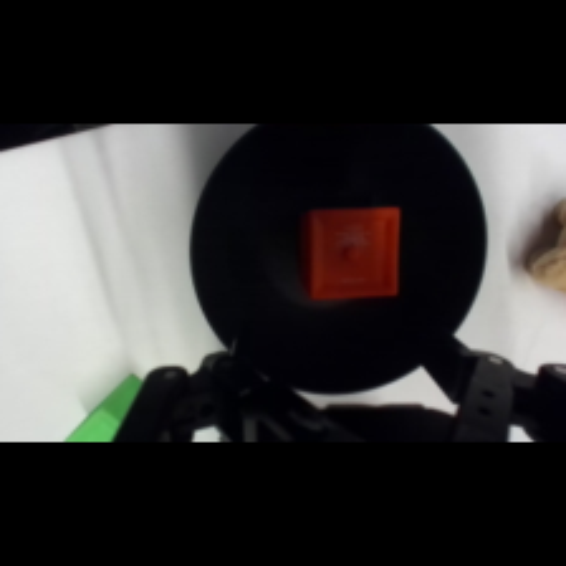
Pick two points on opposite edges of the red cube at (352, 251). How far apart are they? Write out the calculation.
Physical size ≈ 5.4 cm
Opposite edges: (352, 208), (352, 296)
Size in the image = 296 - 208 = 88 px
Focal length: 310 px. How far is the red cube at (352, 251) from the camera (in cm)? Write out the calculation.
Depth = focal length · physical size / size in the image = 310 · 5.4 / 88 = 19.0 cm
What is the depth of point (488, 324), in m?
0.26
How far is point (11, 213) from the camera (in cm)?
22.4
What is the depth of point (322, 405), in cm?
26.2
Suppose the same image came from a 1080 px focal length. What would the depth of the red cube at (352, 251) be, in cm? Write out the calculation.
Depth = focal length · physical size / size in the image = 1080 · 5.4 / 88 = 66.3 cm
